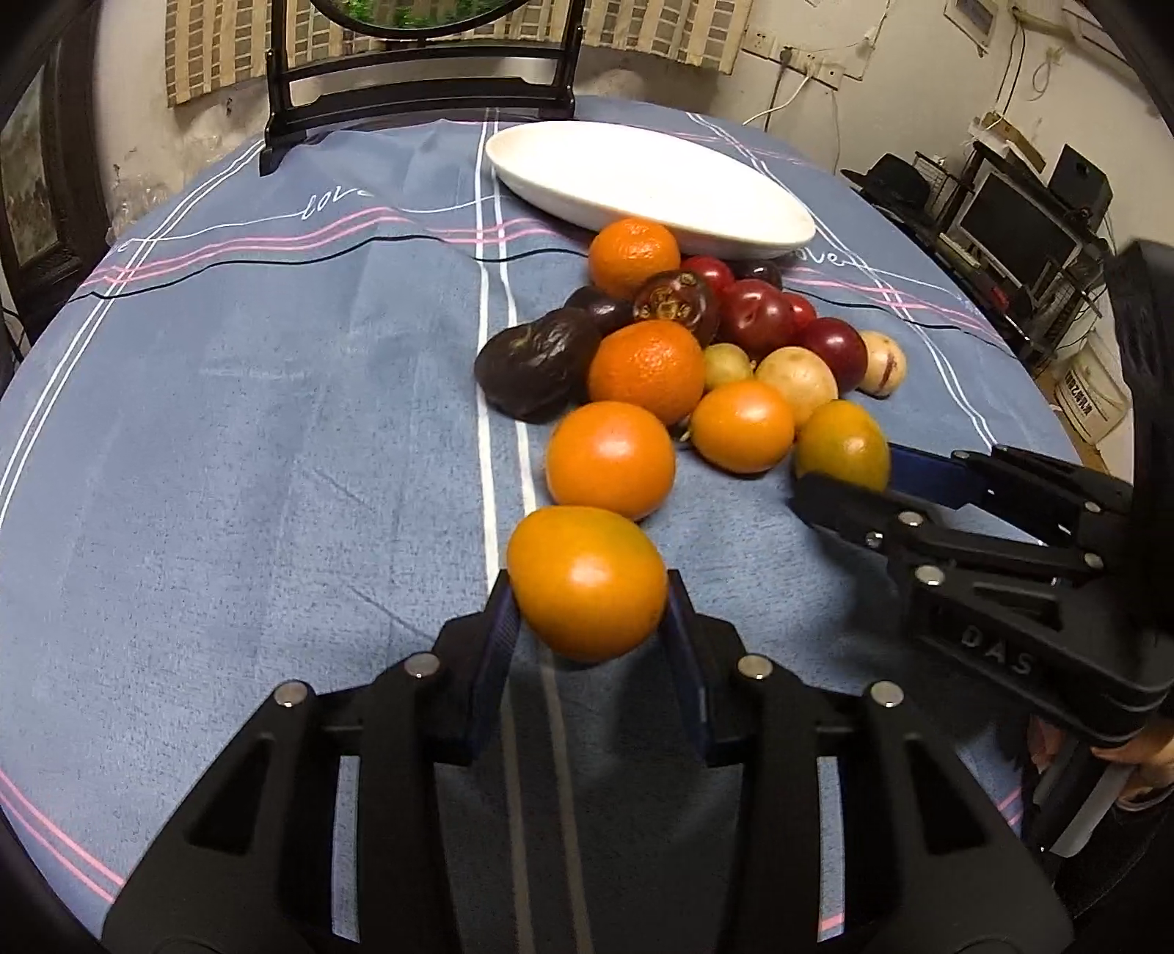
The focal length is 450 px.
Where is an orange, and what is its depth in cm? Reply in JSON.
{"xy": [588, 581], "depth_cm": 9.4}
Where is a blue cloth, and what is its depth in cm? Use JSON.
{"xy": [258, 478], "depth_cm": 12.9}
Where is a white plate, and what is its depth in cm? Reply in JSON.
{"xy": [588, 173], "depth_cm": 31.3}
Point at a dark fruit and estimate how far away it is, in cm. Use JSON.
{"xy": [833, 339], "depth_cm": 18.0}
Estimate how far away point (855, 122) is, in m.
0.885
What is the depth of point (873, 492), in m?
0.120
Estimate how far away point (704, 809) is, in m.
0.094
